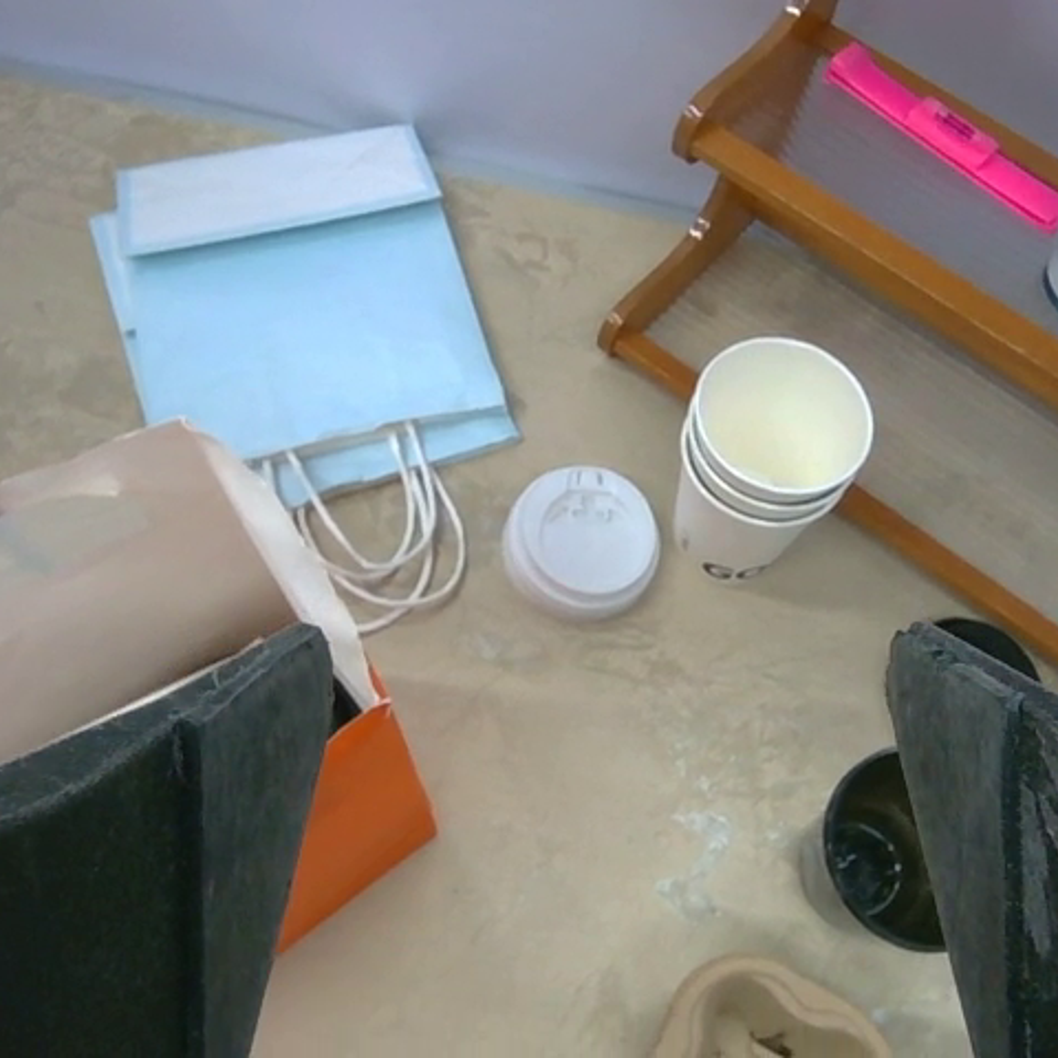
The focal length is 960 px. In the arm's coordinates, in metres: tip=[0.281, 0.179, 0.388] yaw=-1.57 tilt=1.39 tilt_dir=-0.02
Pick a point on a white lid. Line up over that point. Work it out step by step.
White lid: pixel (578, 530)
Spot straight below the gripper: (547, 925)
Offset right in the picture ~ 0.009 m
Offset up in the picture ~ 0.207 m
Picture right, in the arm's axes = (cos(yaw), sin(yaw)) = (cos(-1.57), sin(-1.57)) = (0.001, -1.000)
Picture up, in the arm's axes = (-sin(yaw), cos(yaw)) = (1.000, 0.001)
Move = offset right * picture right + offset up * picture up = 0.009 * (0.001, -1.000) + 0.207 * (1.000, 0.001) = (0.207, -0.009) m
Goal = tip + move = (0.281, 0.179) + (0.207, -0.009) = (0.488, 0.170) m
Distance to move = sqrt(0.207**2 + (-0.009)**2) = 0.207 m
Lined up before the move (within 0.02 m)? 0.207 >= 0.02, so no
